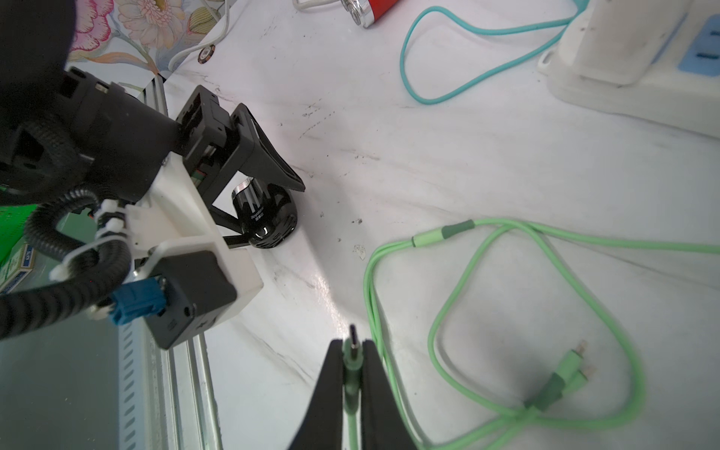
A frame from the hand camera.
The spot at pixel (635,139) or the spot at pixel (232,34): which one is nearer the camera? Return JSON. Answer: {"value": "spot at pixel (635,139)"}
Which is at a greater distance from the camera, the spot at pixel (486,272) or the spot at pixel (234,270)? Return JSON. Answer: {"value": "spot at pixel (486,272)"}
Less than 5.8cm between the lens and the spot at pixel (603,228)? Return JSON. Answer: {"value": false}
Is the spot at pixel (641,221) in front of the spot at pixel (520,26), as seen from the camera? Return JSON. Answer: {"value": true}
